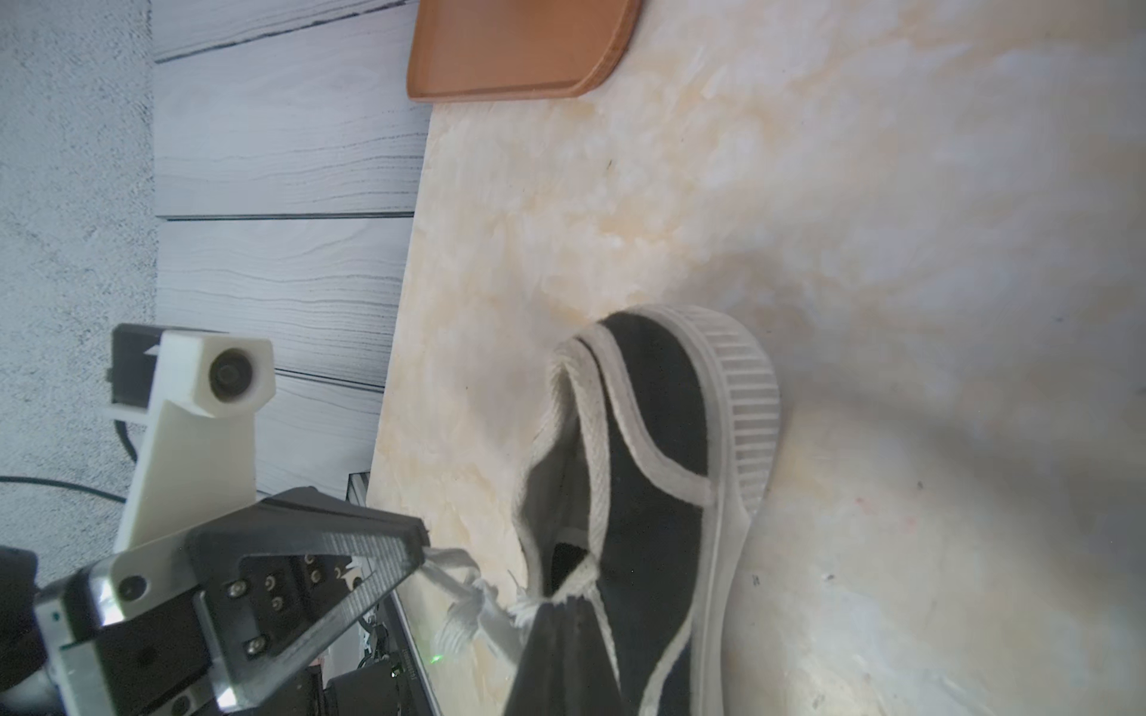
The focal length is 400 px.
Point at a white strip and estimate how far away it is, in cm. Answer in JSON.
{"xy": [678, 481], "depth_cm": 11.4}
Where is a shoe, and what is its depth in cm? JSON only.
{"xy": [654, 446], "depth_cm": 11.1}
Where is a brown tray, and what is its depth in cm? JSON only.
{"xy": [491, 48], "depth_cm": 31.0}
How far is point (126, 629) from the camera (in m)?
0.126
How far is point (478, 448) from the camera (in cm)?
31.0
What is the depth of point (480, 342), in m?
0.316
